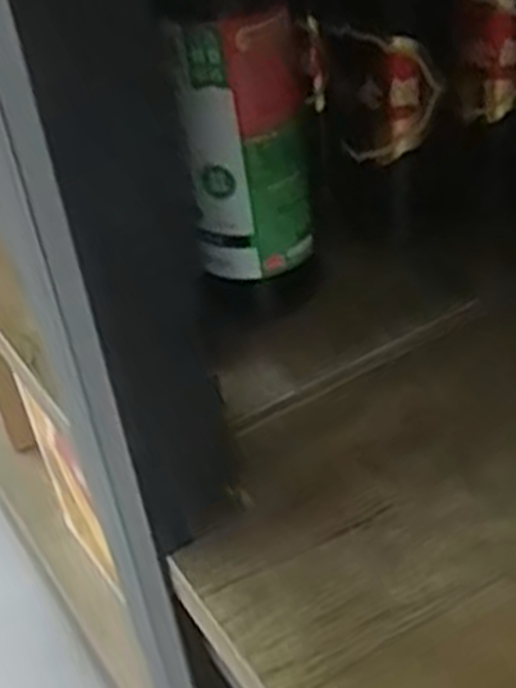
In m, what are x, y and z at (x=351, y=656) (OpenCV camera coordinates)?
(0.034, 0.114, 0.378)

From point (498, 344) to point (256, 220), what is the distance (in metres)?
0.13

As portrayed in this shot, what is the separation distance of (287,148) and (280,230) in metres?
0.04

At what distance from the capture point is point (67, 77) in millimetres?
476

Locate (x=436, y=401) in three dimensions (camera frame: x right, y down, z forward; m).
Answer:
(0.079, 0.026, 0.462)

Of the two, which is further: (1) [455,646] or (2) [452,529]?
(2) [452,529]

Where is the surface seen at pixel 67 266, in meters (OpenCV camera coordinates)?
(-0.081, -0.033, 0.455)

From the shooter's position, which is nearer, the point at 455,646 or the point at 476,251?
the point at 455,646

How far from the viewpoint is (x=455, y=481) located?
0.43m

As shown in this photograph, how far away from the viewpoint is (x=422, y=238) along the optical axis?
22.46 inches

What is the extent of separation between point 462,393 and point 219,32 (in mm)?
186

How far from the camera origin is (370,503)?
0.43m

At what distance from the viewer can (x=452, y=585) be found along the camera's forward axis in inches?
15.56

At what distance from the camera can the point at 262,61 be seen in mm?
452

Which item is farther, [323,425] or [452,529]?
[323,425]

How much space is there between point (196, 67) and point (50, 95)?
0.255 ft

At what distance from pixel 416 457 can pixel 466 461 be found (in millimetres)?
21

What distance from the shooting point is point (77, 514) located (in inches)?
32.46

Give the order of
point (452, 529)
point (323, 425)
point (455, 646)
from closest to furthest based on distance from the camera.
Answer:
point (455, 646)
point (452, 529)
point (323, 425)

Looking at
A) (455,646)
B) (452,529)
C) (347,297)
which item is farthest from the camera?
(347,297)

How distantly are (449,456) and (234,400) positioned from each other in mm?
106

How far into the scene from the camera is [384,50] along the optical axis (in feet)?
1.66

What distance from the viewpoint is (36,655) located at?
3.281 feet
